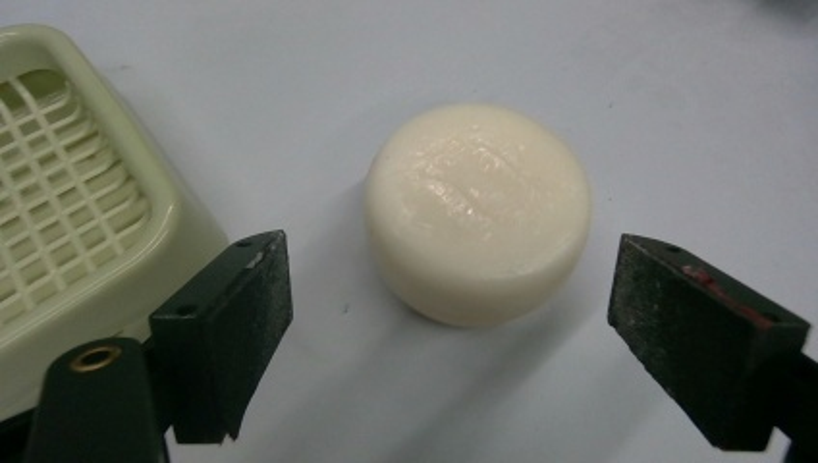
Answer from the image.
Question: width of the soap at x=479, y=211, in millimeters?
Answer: Maybe 60 millimeters.

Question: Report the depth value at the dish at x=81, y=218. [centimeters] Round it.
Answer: Estimated at 13 centimeters.

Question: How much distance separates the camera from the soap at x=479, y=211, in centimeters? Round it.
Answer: Roughly 11 centimeters.

